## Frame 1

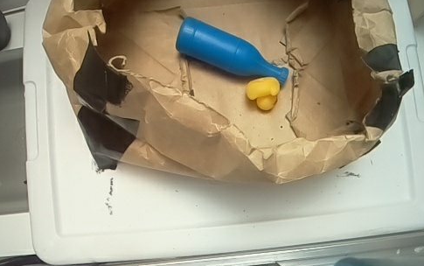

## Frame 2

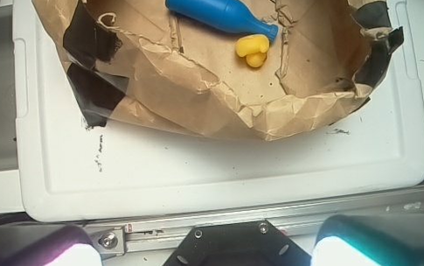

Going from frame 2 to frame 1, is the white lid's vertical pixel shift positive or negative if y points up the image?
negative
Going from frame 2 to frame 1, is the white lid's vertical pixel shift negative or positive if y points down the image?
positive
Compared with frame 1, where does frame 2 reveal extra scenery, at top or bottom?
bottom
